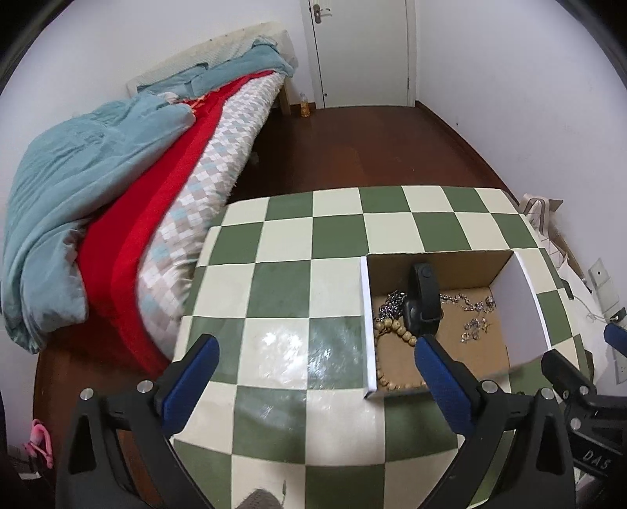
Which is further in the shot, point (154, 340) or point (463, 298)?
point (154, 340)

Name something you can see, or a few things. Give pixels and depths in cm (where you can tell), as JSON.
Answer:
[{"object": "black wristband", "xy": [423, 302], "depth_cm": 19.5}, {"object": "green-and-cream checkered table", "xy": [294, 298], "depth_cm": 27.4}, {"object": "open cardboard box", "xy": [521, 298]}, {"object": "wooden bead bracelet", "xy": [392, 337]}, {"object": "bed", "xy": [157, 165], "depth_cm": 47.0}]

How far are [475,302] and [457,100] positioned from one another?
1.602 m

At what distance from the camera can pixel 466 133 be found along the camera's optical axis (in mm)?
1129

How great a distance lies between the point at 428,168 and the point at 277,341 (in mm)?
1255

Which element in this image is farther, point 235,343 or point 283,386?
point 235,343

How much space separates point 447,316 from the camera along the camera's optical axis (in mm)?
234

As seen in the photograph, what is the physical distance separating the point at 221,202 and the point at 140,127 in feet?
1.276

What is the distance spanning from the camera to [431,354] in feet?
0.296

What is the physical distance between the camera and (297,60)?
4.681 ft

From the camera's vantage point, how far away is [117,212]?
0.361m

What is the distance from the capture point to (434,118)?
149.5 centimetres

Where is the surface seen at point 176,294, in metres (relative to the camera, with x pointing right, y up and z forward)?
(-0.201, -0.041, 0.306)

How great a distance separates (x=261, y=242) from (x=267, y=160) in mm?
1182

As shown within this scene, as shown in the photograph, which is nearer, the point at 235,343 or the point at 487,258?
the point at 487,258

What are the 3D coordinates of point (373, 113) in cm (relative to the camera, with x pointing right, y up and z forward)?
(48.1, 126.4, 167.1)

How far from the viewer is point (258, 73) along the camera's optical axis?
3.826ft

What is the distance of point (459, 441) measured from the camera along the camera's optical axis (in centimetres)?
15.5
